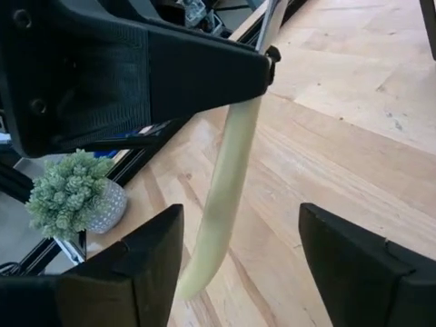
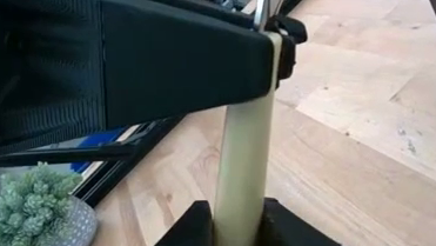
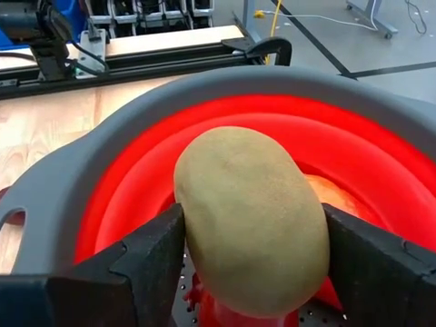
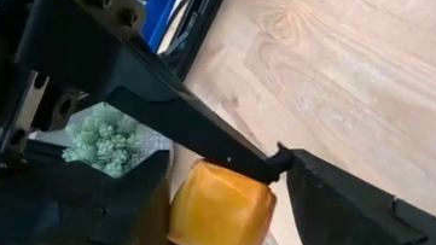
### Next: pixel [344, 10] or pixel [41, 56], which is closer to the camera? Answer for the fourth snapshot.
pixel [41, 56]

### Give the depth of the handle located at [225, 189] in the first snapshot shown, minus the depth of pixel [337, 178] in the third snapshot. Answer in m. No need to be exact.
-0.06

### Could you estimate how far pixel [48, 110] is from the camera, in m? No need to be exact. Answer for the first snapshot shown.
0.09

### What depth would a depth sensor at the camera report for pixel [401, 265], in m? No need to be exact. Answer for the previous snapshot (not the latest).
0.06

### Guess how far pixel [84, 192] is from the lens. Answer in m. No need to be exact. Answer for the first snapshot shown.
0.44

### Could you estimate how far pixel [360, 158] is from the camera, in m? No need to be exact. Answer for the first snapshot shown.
0.29

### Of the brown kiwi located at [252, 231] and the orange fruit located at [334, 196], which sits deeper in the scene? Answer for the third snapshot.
orange fruit

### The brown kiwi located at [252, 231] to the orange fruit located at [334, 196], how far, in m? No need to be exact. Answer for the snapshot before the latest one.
0.09

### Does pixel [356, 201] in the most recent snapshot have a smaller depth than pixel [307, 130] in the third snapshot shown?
Yes.

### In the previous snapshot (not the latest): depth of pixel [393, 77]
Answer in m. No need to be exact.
2.14

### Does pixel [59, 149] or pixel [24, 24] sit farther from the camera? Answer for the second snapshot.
pixel [59, 149]

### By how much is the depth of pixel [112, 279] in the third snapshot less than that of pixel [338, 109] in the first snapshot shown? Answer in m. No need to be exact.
0.29

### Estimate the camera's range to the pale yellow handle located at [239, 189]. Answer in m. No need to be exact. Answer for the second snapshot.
0.09

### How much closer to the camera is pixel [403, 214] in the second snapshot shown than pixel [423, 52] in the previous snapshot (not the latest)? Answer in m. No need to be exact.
2.11

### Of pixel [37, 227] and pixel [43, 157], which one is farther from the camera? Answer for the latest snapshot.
pixel [43, 157]

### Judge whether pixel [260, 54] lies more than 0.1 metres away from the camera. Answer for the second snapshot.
No.

